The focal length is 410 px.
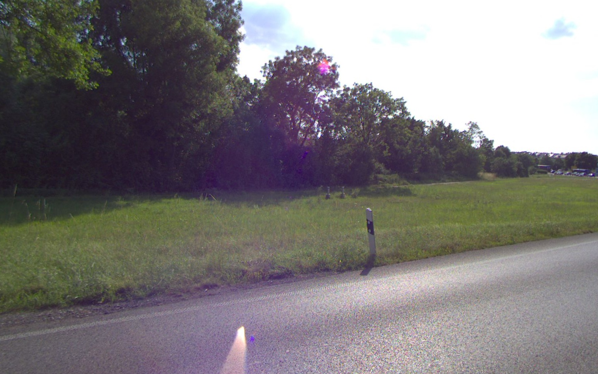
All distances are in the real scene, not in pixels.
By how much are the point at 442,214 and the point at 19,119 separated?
99.9 feet

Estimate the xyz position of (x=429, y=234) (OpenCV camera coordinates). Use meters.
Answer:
(3.29, 1.13, 10.37)

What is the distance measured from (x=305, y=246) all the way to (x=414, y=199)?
991 inches

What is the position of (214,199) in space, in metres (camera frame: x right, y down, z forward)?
(-5.22, 0.71, 25.36)

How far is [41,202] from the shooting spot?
20.2 meters

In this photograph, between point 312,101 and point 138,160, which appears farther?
point 312,101

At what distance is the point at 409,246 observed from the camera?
9025 millimetres

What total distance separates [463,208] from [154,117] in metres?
22.2

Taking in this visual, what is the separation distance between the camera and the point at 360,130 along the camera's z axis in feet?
184

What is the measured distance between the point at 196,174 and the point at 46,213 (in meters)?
18.1

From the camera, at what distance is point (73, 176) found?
26.8 meters

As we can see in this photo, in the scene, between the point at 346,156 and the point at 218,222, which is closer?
the point at 218,222

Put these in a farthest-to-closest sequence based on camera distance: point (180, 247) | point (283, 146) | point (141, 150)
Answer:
point (283, 146) > point (141, 150) > point (180, 247)

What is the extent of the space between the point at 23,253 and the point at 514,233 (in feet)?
37.9

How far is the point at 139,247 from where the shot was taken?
27.9 feet

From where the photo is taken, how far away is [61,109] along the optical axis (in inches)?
1093

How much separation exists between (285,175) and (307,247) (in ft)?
110

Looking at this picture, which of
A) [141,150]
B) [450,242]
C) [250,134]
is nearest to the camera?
[450,242]

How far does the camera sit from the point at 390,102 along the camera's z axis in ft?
170

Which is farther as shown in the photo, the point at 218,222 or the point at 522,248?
the point at 218,222

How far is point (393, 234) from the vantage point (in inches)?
408

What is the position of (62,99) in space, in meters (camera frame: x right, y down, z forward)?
(-15.66, -5.60, 26.92)

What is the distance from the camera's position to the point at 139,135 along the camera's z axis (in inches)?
1399
